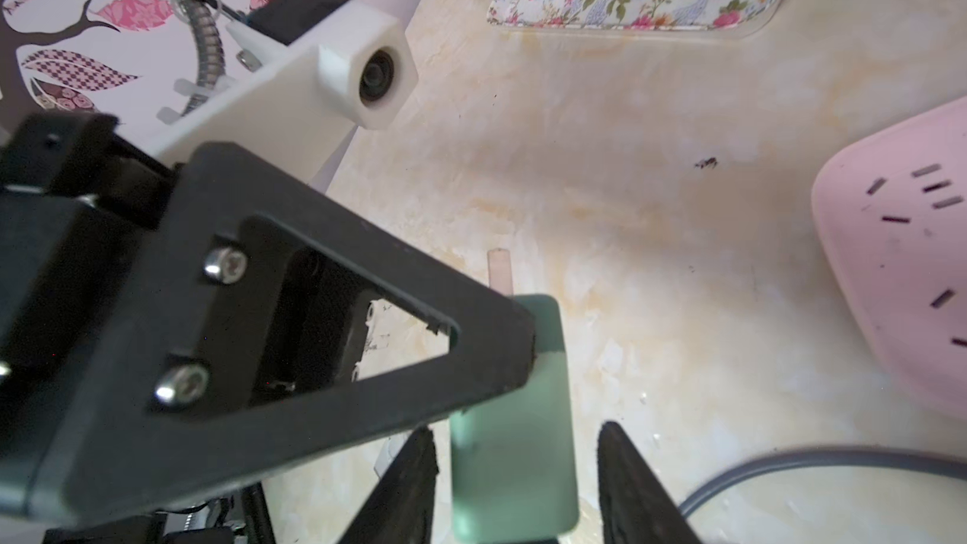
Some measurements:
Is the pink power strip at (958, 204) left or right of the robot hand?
right
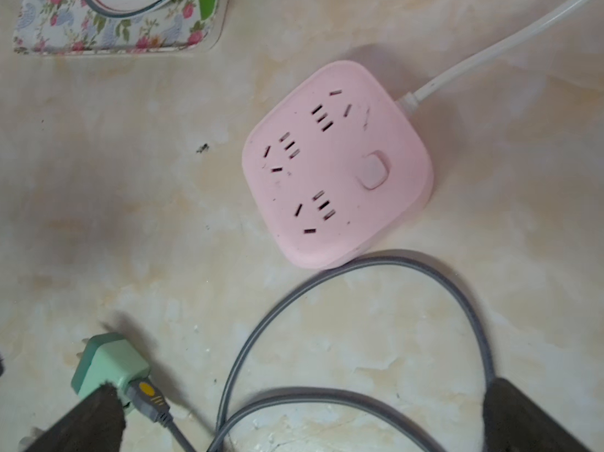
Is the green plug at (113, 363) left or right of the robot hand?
left
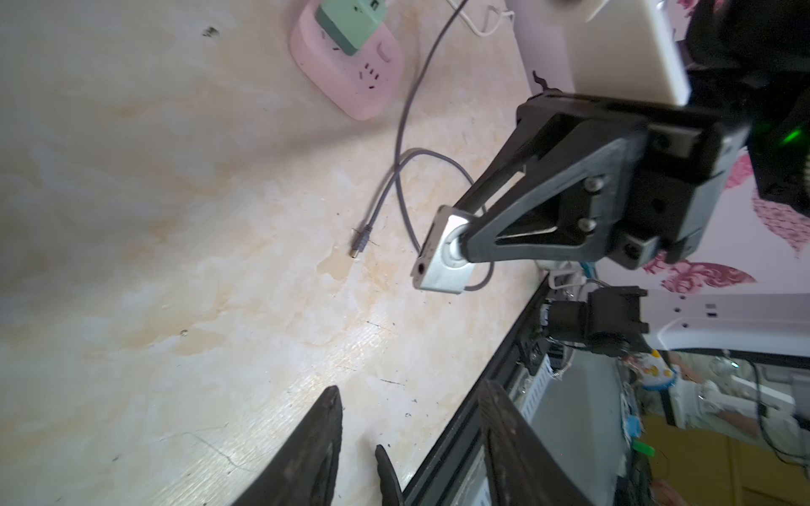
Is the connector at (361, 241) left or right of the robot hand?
left
